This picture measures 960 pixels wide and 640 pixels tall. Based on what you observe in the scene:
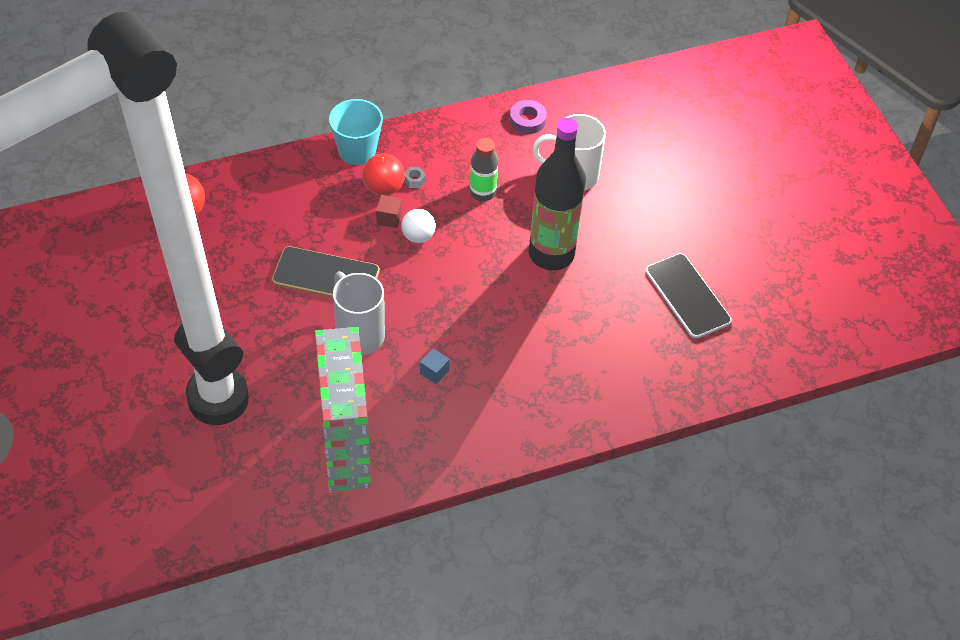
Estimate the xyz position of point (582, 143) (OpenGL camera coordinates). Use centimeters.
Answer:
(17.4, 29.9, -255.3)

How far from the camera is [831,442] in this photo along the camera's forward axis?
3.121m

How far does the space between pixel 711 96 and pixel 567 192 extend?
52.4 cm

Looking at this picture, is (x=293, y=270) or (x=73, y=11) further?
(x=73, y=11)

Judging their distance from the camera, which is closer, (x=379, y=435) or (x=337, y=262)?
(x=379, y=435)

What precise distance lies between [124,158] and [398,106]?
2.154 ft

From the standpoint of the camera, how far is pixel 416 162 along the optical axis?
2562 mm

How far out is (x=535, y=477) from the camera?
2.229 meters

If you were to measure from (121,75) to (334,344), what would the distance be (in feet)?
1.931

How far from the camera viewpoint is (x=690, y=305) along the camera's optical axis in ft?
7.866

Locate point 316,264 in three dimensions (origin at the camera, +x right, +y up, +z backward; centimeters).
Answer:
(-26.2, 8.9, -241.6)

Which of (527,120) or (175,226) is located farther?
(527,120)

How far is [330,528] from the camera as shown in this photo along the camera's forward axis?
2151mm

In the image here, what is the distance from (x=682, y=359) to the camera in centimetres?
234.6

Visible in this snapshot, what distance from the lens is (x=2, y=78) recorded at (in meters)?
3.629

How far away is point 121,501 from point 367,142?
2.385ft

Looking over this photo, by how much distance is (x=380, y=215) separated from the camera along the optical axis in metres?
2.458
